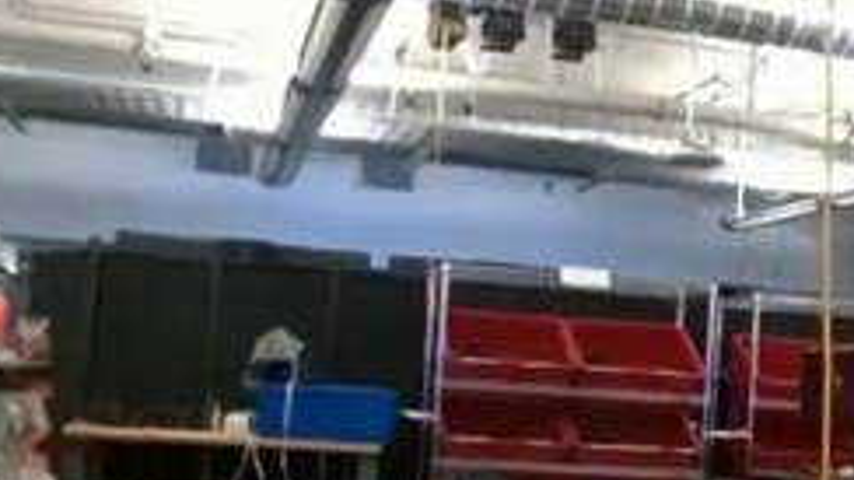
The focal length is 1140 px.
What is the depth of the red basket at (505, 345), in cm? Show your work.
Actual span: about 47.8 cm
Opposite edges: (444, 343), (570, 352)
Span in pixels = sqrt((570 - 444)^2 + (352 - 343)^2) = 126 px
Distance = focal length * actual span / span in pixels = 1140 * 47.8 / 126 = 432.5 cm
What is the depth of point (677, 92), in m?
4.870
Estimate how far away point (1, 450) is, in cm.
246.8
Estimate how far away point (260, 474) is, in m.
3.950
